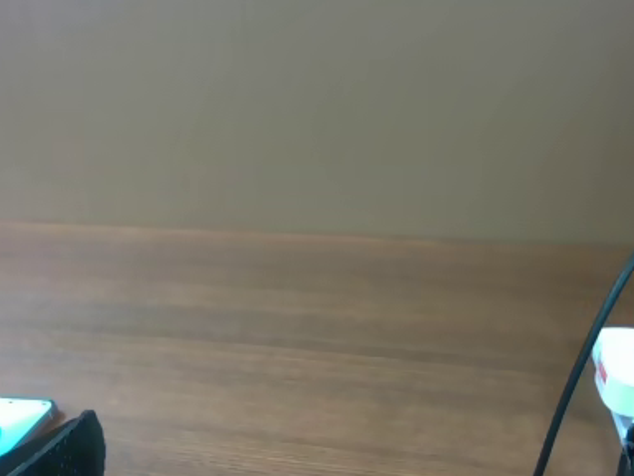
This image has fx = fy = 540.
Q1. How far is pixel (560,433) from me, looking through this camera, in centimeters? Tell me briefly.
A1. Roughly 33.7 centimeters from the viewpoint.

Q2. Is pixel (108,329) less than 100 centimeters from the camera? (Y/N)
A2. Y.

Q3. depth from camera for pixel (85,174)
Report lengths in centimeters. Tell me briefly.
A3. The camera is 70.3 centimeters from pixel (85,174).

Q4. Which sits in front relative to the camera, pixel (619,225) or pixel (420,319)? Tell me briefly.
A4. Pixel (420,319).

